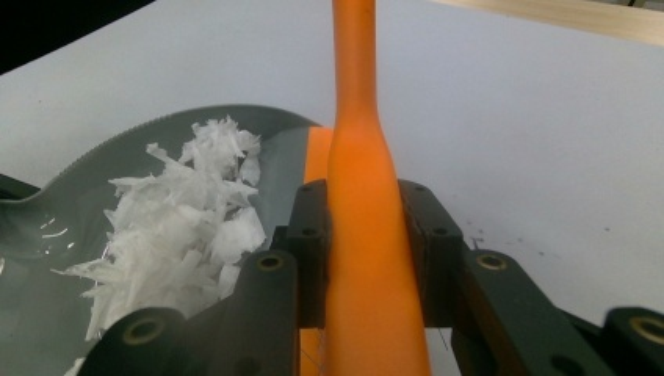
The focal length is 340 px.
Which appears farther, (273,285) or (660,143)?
(660,143)

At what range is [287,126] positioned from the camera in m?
0.227

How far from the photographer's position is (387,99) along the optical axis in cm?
25.0

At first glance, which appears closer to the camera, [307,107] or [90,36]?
[307,107]

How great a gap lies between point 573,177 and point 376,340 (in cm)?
17.7

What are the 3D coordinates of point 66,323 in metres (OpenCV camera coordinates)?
(-0.133, 0.068, 0.169)

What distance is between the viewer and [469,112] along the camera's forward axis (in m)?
0.231

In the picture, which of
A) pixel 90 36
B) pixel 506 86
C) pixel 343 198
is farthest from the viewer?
pixel 90 36

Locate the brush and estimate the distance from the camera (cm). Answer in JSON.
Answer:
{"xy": [360, 179], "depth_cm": 10.3}

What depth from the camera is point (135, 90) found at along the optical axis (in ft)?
0.995

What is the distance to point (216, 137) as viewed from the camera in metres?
0.209

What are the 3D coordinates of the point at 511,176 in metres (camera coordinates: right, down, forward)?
(0.103, -0.006, 0.193)

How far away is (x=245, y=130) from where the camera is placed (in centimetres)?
21.9

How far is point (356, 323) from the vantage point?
7.1 centimetres

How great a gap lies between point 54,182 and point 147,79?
16.2 centimetres

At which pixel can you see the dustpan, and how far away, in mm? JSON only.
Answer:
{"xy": [147, 137], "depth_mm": 204}

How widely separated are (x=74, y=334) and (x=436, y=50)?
30.5cm

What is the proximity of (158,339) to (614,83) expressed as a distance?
29.8cm

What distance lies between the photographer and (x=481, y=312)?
6.0 cm
